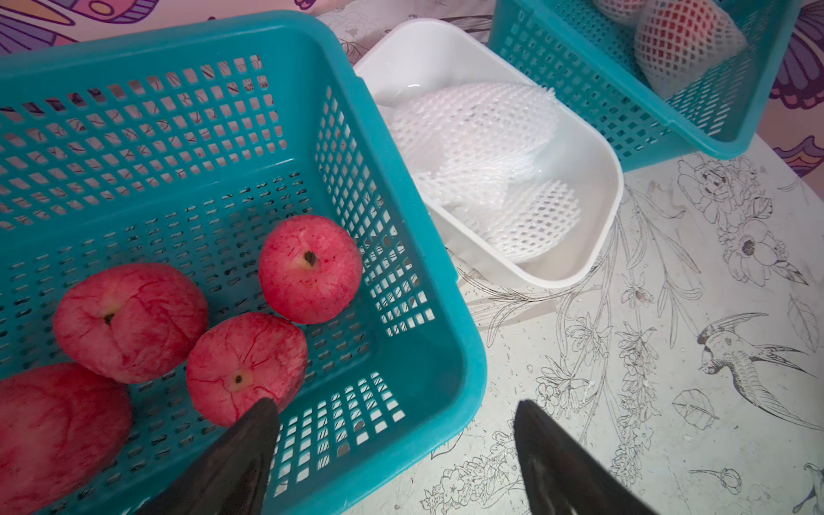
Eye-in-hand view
Prompt: Give the along-axis distance from the fingertip plane to the bare red apple at [133, 317]. Tell me briefly.
Response: Around 0.065 metres forward.

Prompt: What move in the gripper's own frame would carry the fingertips to the white tray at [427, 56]? Tell me briefly.
Response: 0.030 metres right, 0.122 metres up and 0.282 metres forward, gripper frame.

Prompt: In which lateral direction, left or right, does the bare red apple at [133, 317] sit relative to the gripper? Tell me briefly.
Response: Easy: left.

